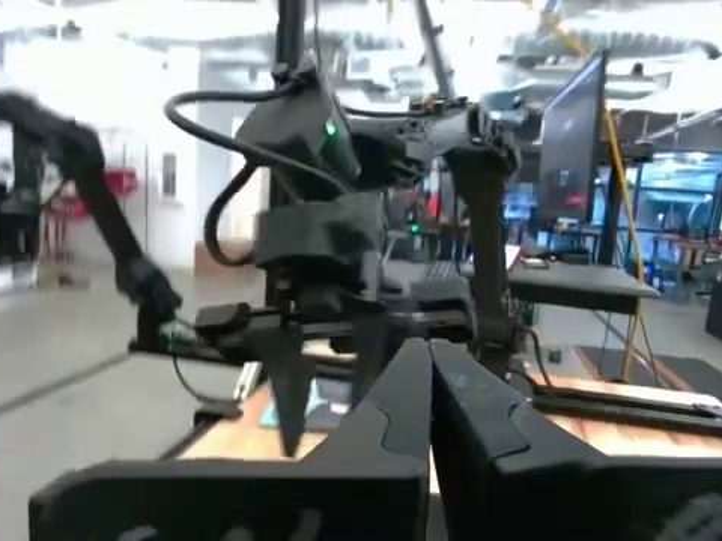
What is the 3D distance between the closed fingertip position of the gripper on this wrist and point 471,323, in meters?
0.20

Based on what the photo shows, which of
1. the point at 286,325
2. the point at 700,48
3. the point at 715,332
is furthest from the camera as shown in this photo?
the point at 715,332

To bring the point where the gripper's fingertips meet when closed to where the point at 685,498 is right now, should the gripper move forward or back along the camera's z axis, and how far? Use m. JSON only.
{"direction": "back", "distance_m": 0.074}

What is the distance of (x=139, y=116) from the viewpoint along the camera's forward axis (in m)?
5.27

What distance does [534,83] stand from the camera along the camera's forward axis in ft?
15.70

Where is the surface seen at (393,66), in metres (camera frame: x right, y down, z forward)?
(0.332, -2.067, 4.926)

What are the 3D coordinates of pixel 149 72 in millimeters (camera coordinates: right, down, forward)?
(-2210, -2075, 5196)

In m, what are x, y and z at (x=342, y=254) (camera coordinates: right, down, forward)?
(-0.011, -0.009, 0.284)

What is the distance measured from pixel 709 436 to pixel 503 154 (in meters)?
0.52

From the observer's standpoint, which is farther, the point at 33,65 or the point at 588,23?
the point at 33,65

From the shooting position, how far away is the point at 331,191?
32.7 centimetres

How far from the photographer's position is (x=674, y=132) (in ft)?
15.04

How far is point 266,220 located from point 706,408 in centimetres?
80.2

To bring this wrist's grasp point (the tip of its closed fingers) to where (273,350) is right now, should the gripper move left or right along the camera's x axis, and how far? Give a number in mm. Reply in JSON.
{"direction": "left", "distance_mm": 70}

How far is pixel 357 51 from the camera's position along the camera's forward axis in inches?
194.10

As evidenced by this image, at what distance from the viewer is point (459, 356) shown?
3.64 inches

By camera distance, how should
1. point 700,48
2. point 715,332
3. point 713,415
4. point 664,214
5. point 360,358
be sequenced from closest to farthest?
point 360,358 → point 713,415 → point 700,48 → point 715,332 → point 664,214

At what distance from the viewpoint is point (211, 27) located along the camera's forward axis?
193.86 inches

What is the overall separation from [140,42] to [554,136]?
5.05m

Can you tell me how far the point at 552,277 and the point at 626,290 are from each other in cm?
16.7

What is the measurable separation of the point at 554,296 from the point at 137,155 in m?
5.25

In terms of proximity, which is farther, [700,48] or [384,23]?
[384,23]

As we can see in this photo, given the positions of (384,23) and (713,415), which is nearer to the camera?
(713,415)

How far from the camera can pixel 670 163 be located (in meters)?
4.67

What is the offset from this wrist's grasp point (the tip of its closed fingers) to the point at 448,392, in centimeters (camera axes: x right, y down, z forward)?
(-0.1, 0.2, -2.6)

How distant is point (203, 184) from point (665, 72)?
4.86 m

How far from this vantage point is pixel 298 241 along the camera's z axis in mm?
276
